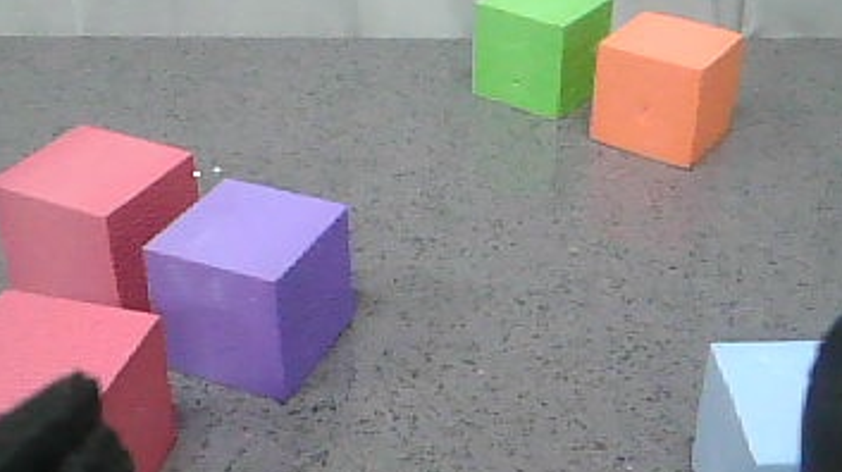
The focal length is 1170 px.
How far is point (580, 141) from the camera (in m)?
0.665
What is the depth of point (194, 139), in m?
0.656
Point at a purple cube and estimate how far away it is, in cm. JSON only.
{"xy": [249, 272], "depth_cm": 44.4}
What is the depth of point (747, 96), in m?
0.717
